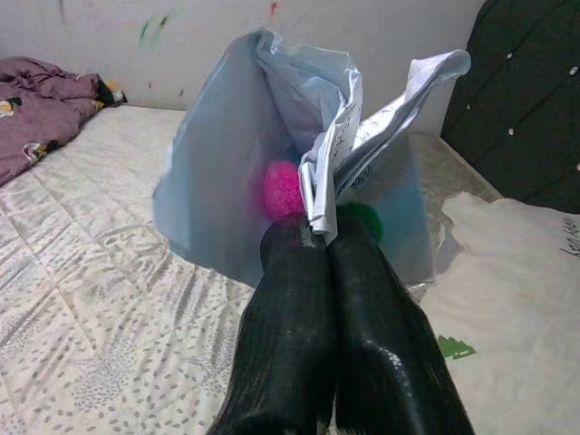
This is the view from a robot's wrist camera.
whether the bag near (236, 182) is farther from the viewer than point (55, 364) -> nope
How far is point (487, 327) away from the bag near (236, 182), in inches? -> Roughly 16.9in.
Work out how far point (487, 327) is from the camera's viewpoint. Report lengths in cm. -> I'd estimate 42.9cm.
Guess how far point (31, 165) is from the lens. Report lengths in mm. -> Around 922mm.
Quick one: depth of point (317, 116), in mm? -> 117mm.
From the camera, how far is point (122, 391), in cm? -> About 45.5cm.
